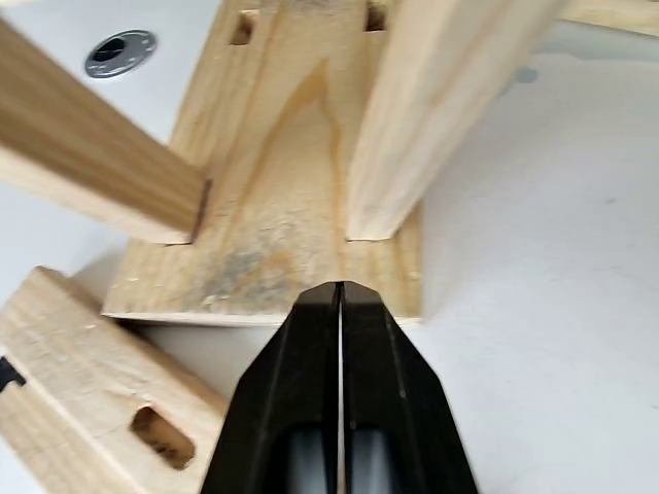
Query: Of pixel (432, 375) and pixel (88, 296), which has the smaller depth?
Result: pixel (432, 375)
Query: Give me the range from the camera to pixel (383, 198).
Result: 10.9cm
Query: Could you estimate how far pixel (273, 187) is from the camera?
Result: 15.0cm
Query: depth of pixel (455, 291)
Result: 14.5cm
